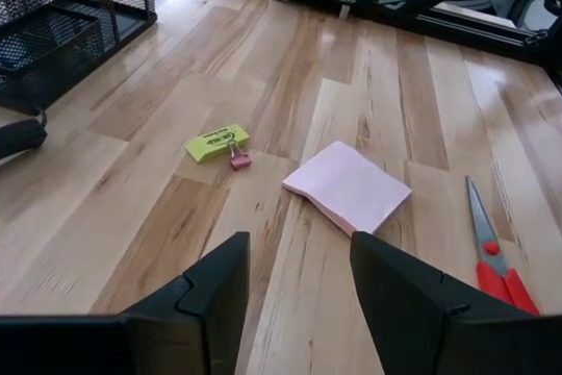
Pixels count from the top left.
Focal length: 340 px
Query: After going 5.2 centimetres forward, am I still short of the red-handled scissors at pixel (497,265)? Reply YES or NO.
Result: YES
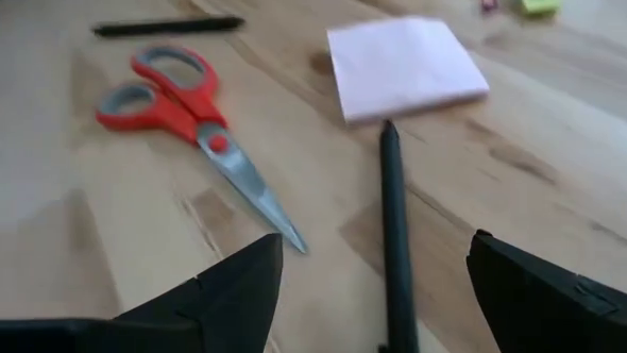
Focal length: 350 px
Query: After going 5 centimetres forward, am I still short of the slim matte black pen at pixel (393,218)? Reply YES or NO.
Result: NO
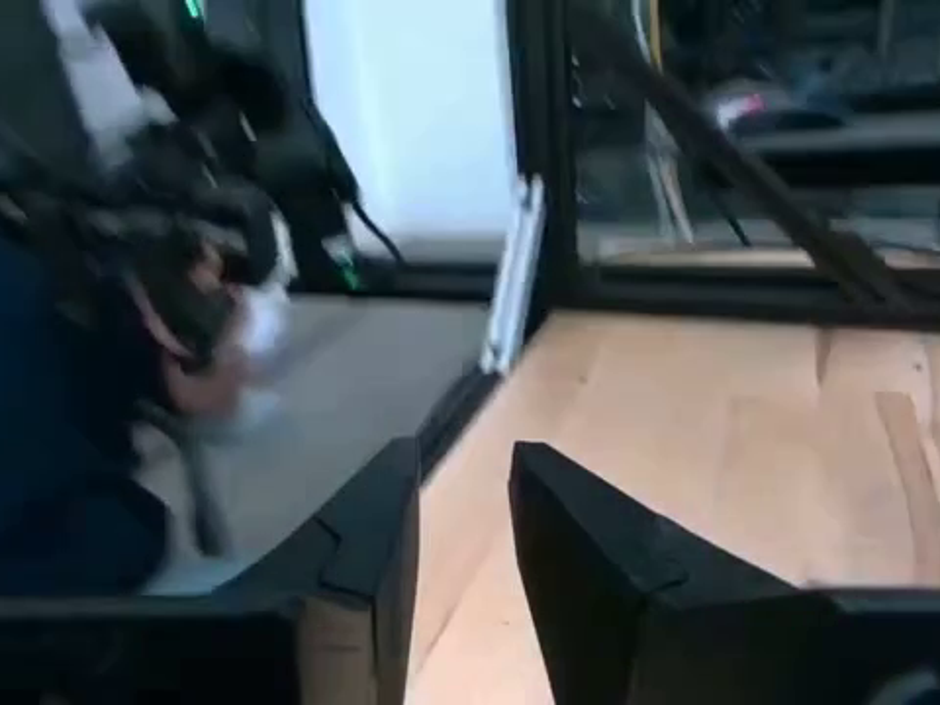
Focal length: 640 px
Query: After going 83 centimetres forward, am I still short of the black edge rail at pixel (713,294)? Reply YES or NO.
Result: NO
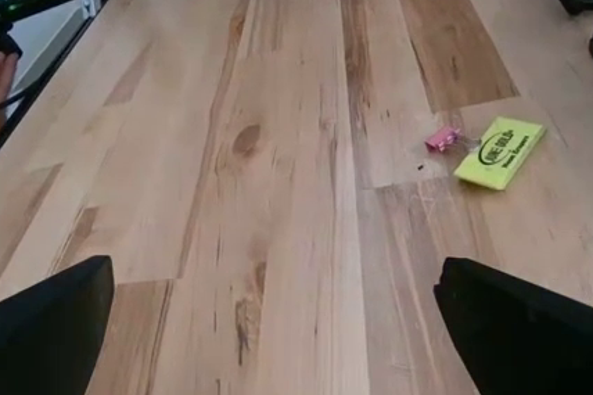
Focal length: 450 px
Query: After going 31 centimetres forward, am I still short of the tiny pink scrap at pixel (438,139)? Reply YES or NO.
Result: NO
